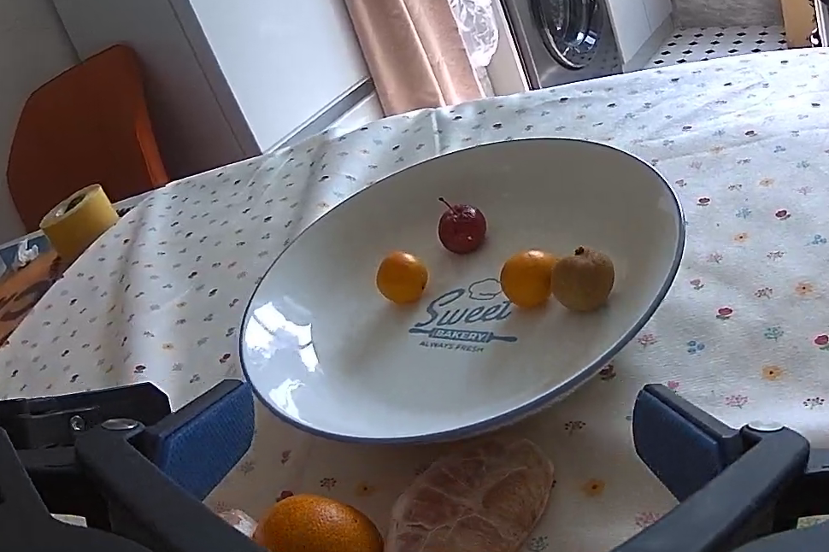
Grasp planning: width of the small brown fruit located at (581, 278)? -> 0.026 m
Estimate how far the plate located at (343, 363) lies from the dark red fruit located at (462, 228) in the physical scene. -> 0.092 m
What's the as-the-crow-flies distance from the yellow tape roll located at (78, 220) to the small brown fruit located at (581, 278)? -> 0.509 m
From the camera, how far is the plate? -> 0.288 m
